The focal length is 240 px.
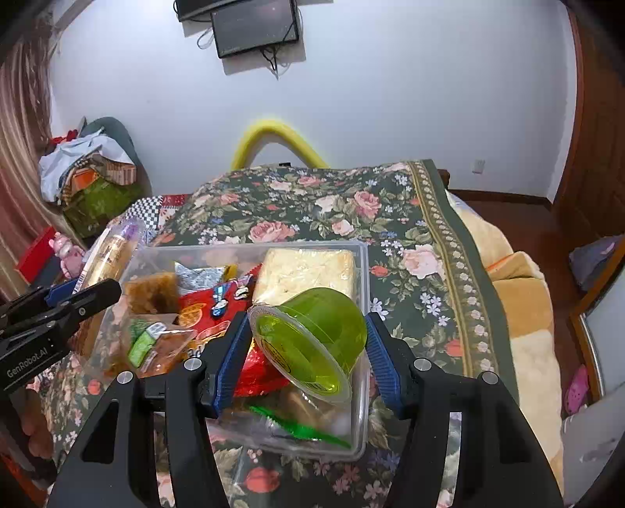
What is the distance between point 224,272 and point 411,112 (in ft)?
4.222

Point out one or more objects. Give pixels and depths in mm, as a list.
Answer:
- yellow curved tube (274, 129): 1139 mm
- pale cracker pack (309, 270): 185 mm
- green jelly cup (313, 340): 95 mm
- floral cover (324, 199): 410 mm

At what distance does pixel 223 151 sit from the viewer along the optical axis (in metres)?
1.245

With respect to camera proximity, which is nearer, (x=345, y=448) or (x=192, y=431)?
(x=192, y=431)

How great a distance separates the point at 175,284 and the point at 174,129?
53.64 inches

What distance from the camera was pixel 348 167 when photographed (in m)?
1.290

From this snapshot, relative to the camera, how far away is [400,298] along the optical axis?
23.7 cm

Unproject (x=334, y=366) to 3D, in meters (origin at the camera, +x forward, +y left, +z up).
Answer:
(0.094, -0.012, -0.045)

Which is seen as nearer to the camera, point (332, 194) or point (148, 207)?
point (332, 194)

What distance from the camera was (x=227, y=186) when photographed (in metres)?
0.513

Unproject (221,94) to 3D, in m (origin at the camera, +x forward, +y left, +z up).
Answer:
(1.001, 0.444, 0.871)

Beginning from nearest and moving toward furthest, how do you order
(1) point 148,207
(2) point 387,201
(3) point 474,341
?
(3) point 474,341, (2) point 387,201, (1) point 148,207

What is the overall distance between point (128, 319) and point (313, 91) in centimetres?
124.3

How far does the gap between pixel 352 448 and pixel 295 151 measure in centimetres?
133.5

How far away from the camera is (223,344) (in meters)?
0.086

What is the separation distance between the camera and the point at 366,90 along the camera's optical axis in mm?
969

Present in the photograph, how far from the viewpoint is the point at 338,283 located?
0.569 feet

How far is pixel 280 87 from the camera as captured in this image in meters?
0.986
